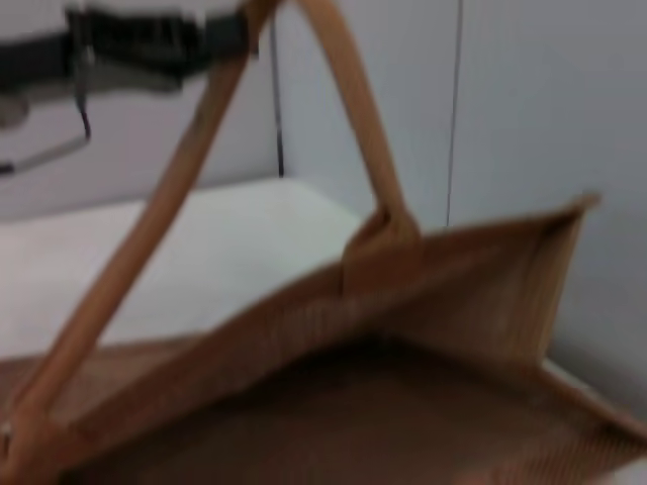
the surface at 614,438 depth value: 366 mm.
depth of the surface at 490,192: 528 mm.
the surface at 131,140 behind the surface at 616,447 (depth): 481 mm.
measured depth of the surface at 603,134: 417 mm.
